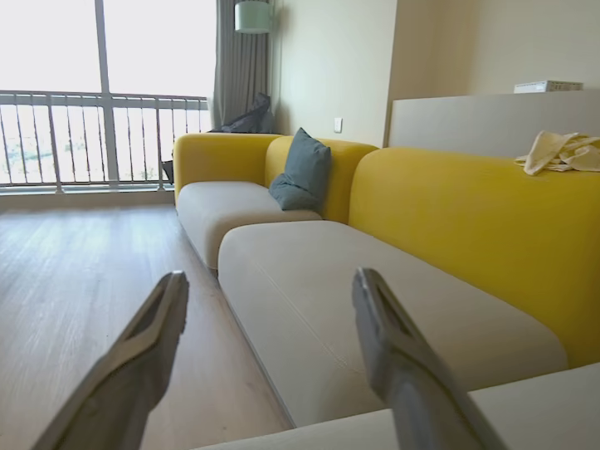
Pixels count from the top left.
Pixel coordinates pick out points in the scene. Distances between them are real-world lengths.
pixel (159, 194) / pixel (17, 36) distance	1.6 meters
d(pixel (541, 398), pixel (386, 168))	1.0 meters
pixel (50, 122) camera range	3.1 meters
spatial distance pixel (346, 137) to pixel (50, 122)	2.4 meters
